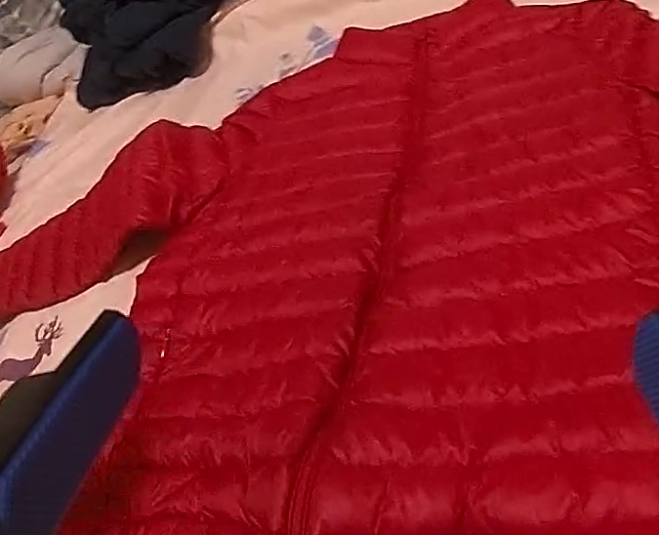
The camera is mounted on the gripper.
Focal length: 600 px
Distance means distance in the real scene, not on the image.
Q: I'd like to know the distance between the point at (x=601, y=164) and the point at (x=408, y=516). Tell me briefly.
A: Somewhere around 23.8 centimetres.
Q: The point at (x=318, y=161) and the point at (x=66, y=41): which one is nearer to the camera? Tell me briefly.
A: The closer one is the point at (x=318, y=161).
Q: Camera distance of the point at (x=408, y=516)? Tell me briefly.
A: 24.2 centimetres or so.
